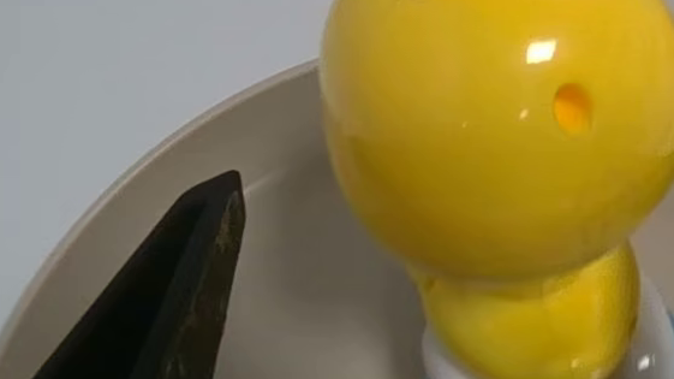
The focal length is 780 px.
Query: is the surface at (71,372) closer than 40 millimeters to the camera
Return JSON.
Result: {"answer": false}
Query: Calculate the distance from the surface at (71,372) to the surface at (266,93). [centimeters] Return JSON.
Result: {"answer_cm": 13.9}
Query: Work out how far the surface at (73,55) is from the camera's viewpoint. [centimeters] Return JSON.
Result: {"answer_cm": 29.7}
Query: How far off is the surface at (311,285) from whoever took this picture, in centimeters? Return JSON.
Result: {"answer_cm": 20.9}
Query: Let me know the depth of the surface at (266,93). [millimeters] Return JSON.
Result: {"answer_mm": 215}
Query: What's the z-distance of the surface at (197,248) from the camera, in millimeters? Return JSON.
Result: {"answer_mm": 104}
